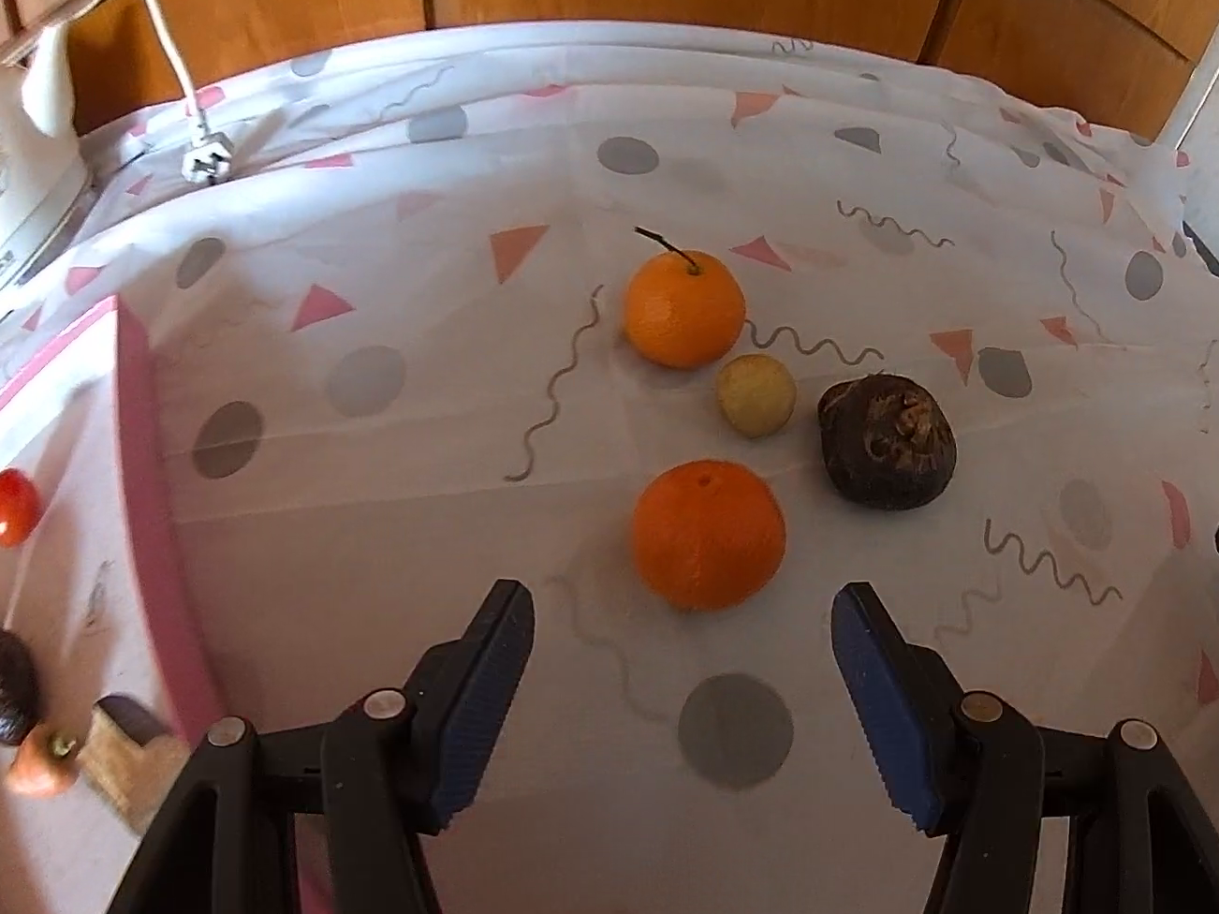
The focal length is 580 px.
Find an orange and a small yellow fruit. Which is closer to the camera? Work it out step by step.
Orange: at (709, 523), depth ≈ 13.2 cm
Small yellow fruit: at (756, 388), depth ≈ 17.2 cm
Comparison: 13.2 < 17.2
Closer: orange
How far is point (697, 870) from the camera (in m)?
0.110
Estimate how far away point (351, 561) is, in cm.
13.9
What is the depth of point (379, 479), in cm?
15.4
